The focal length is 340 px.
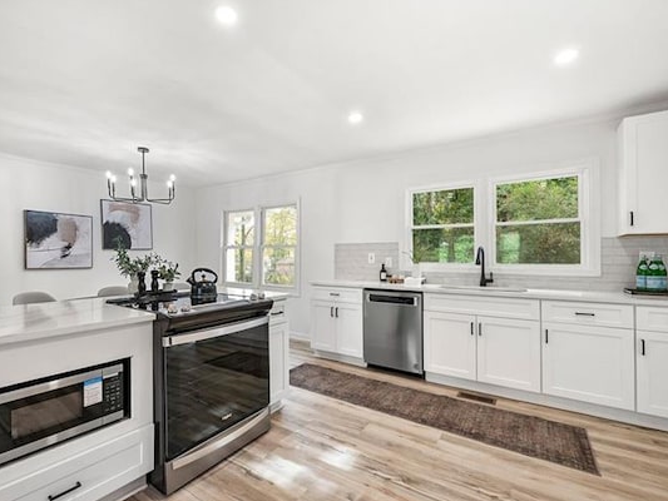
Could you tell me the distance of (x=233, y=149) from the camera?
413cm

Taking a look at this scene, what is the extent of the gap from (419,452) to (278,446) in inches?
36.7

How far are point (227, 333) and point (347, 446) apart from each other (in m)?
1.13

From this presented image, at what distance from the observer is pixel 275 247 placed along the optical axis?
5.58 meters

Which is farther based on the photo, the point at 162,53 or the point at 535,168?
the point at 535,168

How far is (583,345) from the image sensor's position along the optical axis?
292cm

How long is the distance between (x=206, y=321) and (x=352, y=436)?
1371 millimetres

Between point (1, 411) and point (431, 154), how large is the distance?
426cm

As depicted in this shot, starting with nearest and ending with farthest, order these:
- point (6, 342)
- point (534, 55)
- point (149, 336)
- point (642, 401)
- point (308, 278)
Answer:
point (6, 342) → point (149, 336) → point (534, 55) → point (642, 401) → point (308, 278)

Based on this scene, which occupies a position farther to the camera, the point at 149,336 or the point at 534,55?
the point at 534,55

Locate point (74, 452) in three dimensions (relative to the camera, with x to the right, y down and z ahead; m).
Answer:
(-1.19, 0.93, 1.46)

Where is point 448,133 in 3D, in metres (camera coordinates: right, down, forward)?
(1.17, -1.22, 3.67)

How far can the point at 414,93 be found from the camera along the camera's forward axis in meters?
2.76

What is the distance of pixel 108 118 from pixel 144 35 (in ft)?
4.92

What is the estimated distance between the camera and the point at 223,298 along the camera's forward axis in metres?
2.37

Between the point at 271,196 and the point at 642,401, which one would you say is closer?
the point at 642,401

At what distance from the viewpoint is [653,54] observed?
235 centimetres

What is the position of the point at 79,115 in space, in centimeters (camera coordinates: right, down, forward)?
(-231, -122, 294)

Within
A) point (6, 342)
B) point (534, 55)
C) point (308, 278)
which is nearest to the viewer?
point (6, 342)

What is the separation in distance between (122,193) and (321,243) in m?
3.32

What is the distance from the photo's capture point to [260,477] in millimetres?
1935

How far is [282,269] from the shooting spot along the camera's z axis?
217 inches

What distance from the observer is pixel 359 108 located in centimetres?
302
